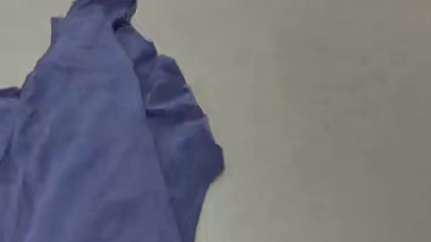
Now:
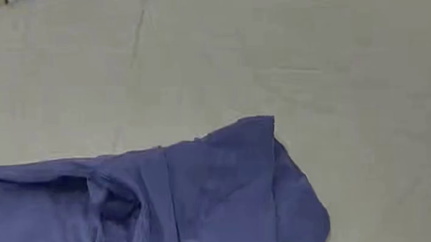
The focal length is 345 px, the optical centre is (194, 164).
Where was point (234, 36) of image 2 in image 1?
[177, 2]
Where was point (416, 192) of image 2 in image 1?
[327, 142]
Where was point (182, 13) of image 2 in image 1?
out of view
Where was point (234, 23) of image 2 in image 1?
out of view
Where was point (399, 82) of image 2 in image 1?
[332, 47]
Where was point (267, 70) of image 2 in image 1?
[199, 31]
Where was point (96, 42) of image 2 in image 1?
[49, 7]
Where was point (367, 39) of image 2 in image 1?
[311, 10]
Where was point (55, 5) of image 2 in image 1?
out of view
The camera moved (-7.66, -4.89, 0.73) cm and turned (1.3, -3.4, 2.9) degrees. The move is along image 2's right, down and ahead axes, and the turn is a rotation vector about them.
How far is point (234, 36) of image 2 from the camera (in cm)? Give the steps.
Same point in image 1: (177, 2)
Lens distortion: too large to triangulate
Depth by eye ~ 54.8 cm
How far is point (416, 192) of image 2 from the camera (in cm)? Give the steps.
Same point in image 1: (327, 142)
Lens distortion: too large to triangulate
Depth by eye ~ 29.7 cm
